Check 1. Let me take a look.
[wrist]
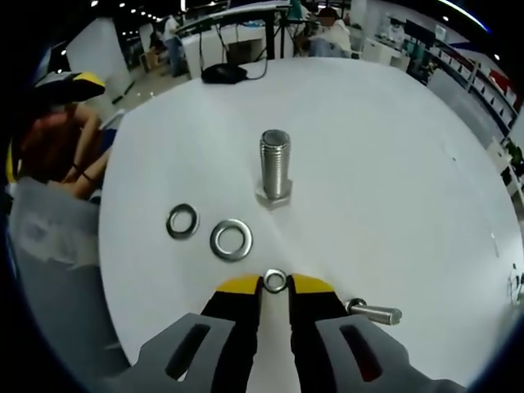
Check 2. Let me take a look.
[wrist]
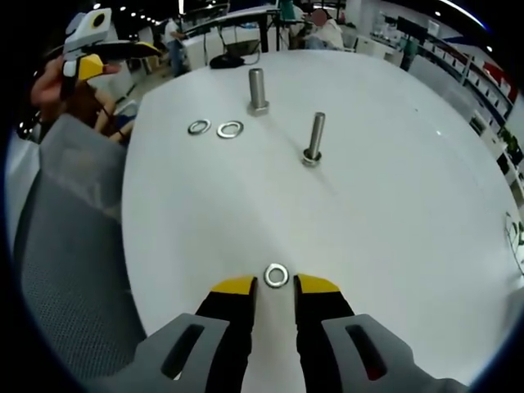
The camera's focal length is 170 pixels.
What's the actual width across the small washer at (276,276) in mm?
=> 19 millimeters
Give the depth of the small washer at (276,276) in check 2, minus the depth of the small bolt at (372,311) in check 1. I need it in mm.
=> 50 millimeters
